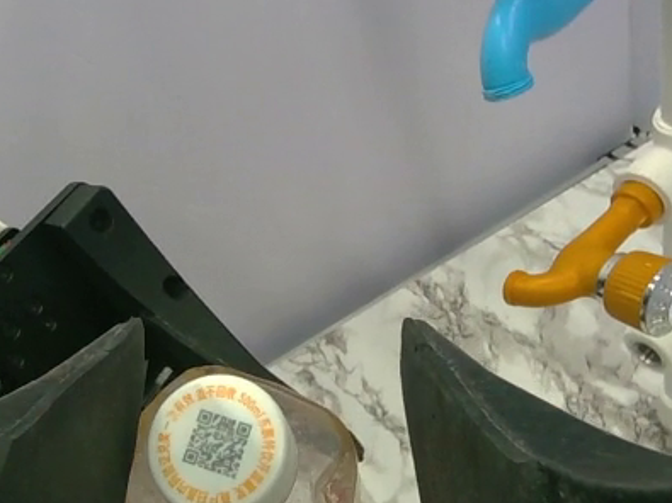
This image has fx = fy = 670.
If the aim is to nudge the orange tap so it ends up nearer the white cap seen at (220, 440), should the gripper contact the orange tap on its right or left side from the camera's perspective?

Right.

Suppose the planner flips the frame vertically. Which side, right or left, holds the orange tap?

Right.

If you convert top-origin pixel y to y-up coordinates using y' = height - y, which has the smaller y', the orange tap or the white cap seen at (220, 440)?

The white cap.

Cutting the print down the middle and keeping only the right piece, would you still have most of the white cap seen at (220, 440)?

No.

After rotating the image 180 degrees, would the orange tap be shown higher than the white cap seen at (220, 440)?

No.

